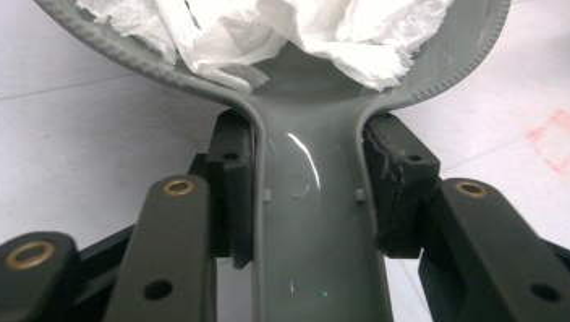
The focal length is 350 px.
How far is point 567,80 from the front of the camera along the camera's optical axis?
22.8 centimetres

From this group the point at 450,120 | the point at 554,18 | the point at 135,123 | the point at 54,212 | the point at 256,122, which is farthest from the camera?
the point at 554,18

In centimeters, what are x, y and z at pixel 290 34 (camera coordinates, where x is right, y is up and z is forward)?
(0.2, 3.9, 10.9)

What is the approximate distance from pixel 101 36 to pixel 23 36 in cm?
9.1

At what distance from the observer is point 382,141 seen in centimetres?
9.1

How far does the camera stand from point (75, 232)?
122 millimetres

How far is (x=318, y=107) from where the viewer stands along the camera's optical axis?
11.0cm

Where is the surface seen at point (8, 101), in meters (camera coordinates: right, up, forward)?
(-0.109, 0.024, 0.137)

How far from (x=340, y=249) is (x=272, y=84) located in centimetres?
6.0

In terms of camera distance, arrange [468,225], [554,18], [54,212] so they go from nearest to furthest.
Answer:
[468,225], [54,212], [554,18]

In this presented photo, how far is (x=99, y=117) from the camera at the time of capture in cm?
14.3

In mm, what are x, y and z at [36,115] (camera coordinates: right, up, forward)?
(-98, 18, 137)

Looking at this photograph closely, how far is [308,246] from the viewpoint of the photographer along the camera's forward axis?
8.6cm

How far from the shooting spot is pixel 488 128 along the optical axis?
0.630ft

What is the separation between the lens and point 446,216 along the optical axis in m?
0.073

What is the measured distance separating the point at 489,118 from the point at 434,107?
0.112 ft

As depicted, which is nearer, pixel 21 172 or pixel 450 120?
pixel 21 172

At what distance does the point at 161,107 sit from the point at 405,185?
0.367ft

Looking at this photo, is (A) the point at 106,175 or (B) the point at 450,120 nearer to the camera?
(A) the point at 106,175

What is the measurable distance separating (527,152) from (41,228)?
22.9 cm

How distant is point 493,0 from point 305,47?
7.0 cm

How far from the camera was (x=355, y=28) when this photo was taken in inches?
4.41

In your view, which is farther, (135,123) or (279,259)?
(135,123)
